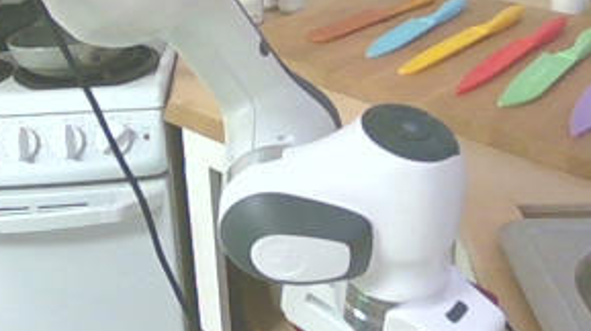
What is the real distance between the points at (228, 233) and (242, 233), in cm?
1.5
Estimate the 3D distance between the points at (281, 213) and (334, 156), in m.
0.054
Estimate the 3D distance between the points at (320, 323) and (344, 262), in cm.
16.7
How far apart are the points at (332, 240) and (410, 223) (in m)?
0.055
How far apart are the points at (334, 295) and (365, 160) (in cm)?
17.8
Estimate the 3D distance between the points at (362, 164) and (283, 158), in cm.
6.0
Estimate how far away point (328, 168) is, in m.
0.554
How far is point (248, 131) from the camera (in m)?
0.626
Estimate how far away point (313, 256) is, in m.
0.557
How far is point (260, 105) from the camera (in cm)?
64.3
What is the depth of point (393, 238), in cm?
56.0
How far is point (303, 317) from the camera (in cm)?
71.7
